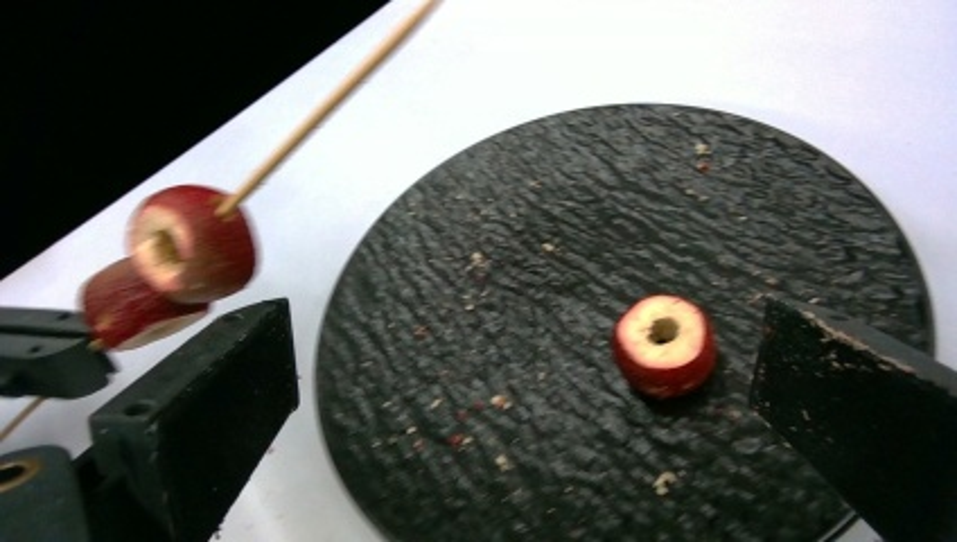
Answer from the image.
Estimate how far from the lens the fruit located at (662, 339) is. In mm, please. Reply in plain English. In camera coordinates, the fruit located at (662, 339) has a depth of 153 mm.
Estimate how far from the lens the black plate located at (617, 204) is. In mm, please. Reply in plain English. In camera coordinates, the black plate located at (617, 204) has a depth of 211 mm.
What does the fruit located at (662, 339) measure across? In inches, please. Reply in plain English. Measured across, the fruit located at (662, 339) comes to 1.1 in.
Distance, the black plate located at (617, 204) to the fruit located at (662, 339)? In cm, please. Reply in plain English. The straight-line distance between the black plate located at (617, 204) and the fruit located at (662, 339) is 7.7 cm.
